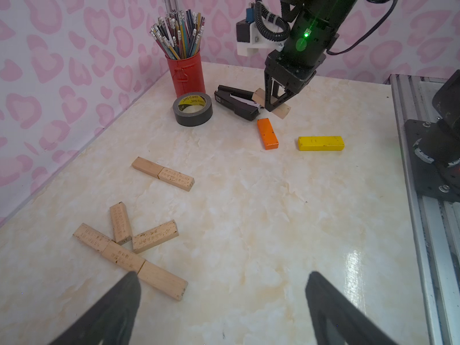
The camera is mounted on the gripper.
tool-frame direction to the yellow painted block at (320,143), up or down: down
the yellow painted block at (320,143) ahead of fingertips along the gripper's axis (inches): 13.1
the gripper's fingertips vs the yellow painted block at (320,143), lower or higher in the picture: lower
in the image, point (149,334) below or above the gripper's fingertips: below
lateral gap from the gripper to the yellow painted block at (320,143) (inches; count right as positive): +8.3
